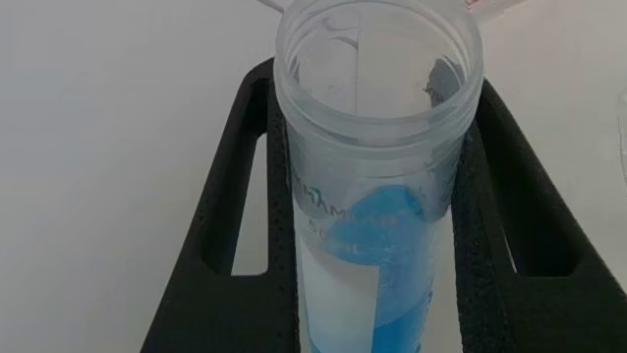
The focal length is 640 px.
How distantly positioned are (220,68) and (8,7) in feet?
0.463

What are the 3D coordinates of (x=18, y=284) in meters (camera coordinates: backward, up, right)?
(-0.311, -0.051, -0.142)

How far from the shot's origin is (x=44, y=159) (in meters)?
0.332

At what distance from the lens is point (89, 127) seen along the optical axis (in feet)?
1.159

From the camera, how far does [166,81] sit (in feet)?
1.295

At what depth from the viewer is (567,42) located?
1.254 ft

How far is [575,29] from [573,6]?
15 mm

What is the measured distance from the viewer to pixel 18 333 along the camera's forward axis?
306mm

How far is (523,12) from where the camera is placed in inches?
16.12

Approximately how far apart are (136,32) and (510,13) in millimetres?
245

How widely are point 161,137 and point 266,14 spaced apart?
0.452 ft

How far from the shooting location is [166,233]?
374mm

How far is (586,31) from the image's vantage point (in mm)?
374

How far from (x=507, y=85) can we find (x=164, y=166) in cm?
22.3

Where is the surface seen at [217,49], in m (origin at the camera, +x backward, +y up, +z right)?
(-0.428, 0.087, -0.066)

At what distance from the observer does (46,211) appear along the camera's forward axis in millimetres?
327

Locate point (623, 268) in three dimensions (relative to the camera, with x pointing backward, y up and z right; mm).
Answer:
(-331, -46, 158)

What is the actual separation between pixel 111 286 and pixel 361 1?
26.9cm
